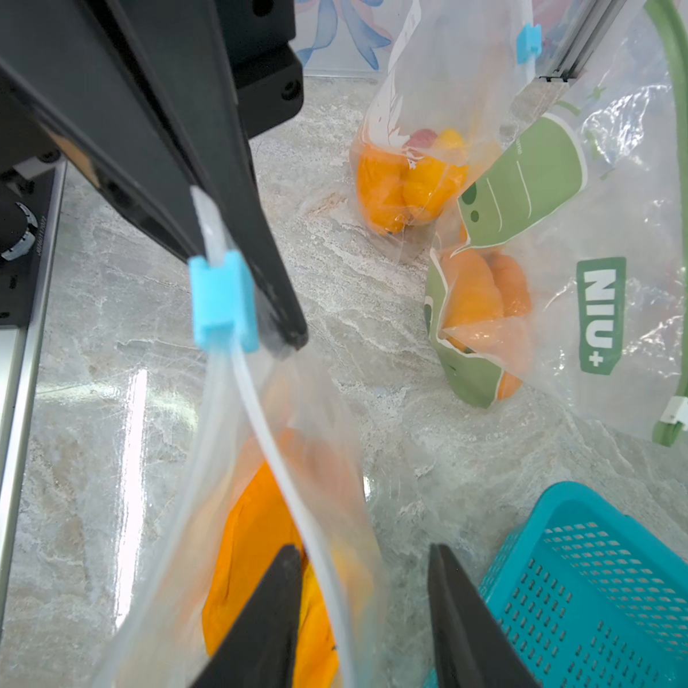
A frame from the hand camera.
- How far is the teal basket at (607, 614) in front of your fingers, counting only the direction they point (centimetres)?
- 17 centimetres
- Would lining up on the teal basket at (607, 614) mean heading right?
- yes
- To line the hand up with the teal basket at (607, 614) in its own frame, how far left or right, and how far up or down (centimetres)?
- 24 centimetres to the right and 31 centimetres down
